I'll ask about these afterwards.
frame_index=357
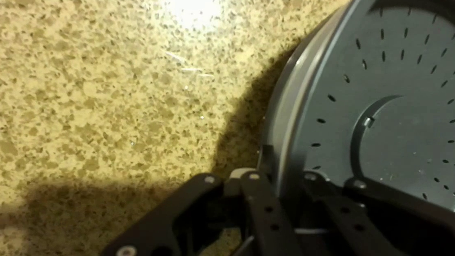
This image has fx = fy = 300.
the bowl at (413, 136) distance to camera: 8.2 inches
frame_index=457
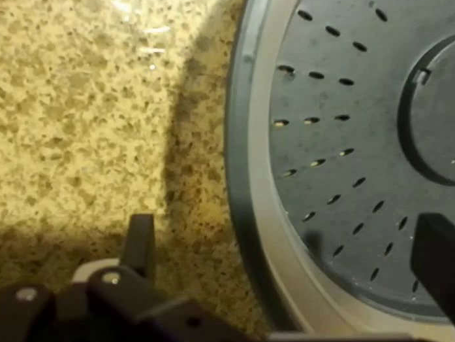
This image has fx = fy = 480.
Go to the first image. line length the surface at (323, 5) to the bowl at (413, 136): 4.4 inches
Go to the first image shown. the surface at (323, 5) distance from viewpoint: 8.5 inches
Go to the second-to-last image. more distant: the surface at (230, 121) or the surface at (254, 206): the surface at (230, 121)
